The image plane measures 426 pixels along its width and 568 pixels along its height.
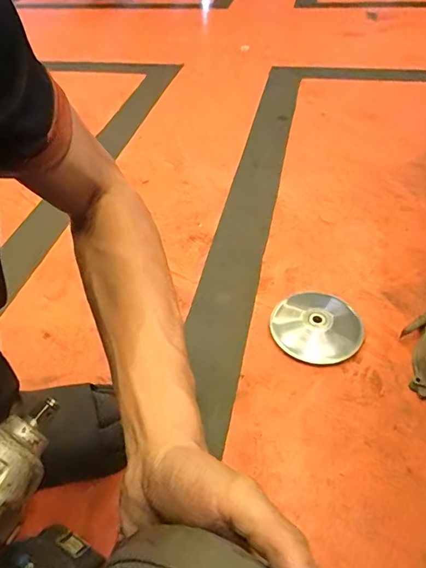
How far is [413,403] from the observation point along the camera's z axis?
54.2 centimetres

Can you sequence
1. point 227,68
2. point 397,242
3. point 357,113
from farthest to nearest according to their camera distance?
point 227,68 → point 357,113 → point 397,242

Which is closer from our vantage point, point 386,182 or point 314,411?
point 314,411

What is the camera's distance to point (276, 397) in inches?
22.27

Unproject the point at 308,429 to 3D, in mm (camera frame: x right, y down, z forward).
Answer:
(120, 184, 533)

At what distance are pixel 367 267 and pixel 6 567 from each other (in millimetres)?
636

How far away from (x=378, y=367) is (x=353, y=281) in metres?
0.17

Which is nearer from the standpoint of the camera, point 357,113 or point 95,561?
point 95,561

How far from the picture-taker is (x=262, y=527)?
190 mm

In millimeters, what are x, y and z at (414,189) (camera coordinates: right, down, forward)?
(422, -197, 885)

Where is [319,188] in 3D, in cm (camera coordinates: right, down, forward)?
(23.3, -20.8, 92.4)

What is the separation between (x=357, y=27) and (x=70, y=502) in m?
1.84

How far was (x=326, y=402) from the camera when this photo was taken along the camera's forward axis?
55.7 cm

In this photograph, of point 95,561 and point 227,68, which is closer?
point 95,561

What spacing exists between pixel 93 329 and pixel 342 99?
0.93 metres

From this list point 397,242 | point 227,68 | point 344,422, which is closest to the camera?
point 344,422

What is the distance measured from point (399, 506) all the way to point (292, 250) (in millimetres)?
432

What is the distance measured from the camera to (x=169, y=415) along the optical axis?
262 mm

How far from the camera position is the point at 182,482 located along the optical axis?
21.9 cm

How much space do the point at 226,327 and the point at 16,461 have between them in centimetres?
45.5

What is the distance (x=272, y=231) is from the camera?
0.80 metres

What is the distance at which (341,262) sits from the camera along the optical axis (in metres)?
0.74

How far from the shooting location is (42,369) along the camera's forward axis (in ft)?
2.02
